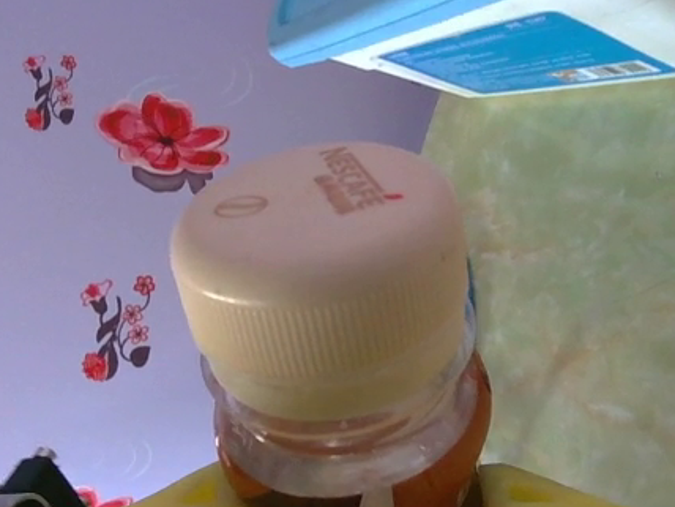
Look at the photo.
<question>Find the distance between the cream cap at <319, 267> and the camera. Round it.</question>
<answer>0.06 m</answer>
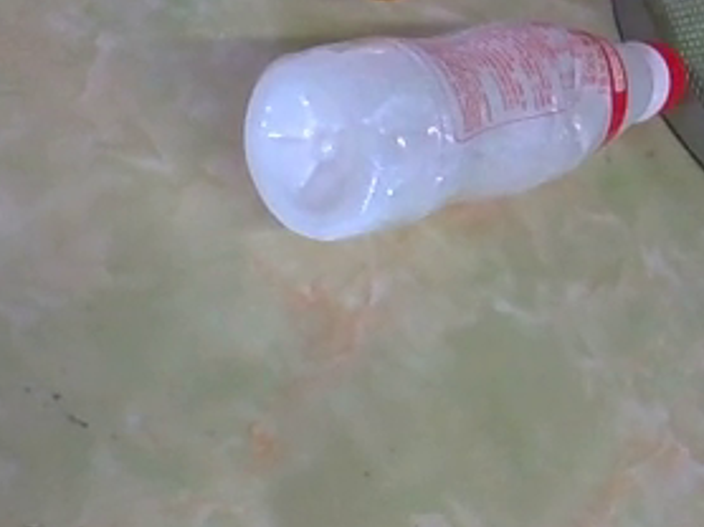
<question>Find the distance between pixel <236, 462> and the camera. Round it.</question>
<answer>0.26 m</answer>
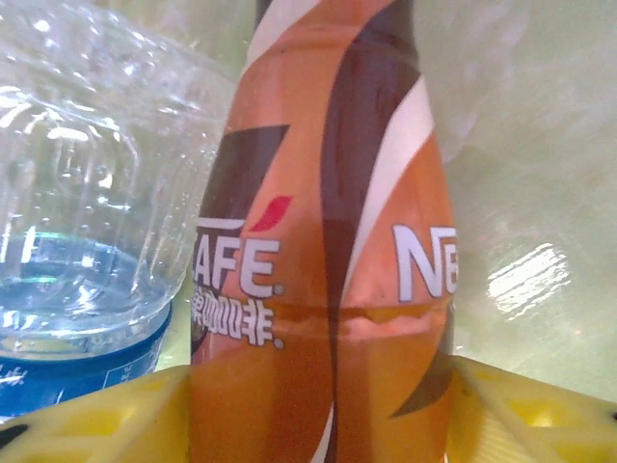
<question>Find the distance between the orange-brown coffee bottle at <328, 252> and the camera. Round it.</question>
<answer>0.06 m</answer>
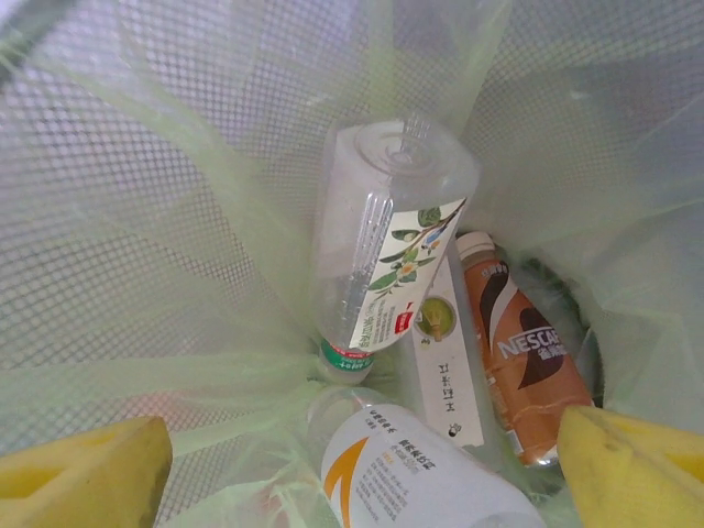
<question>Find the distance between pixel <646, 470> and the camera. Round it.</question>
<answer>0.07 m</answer>
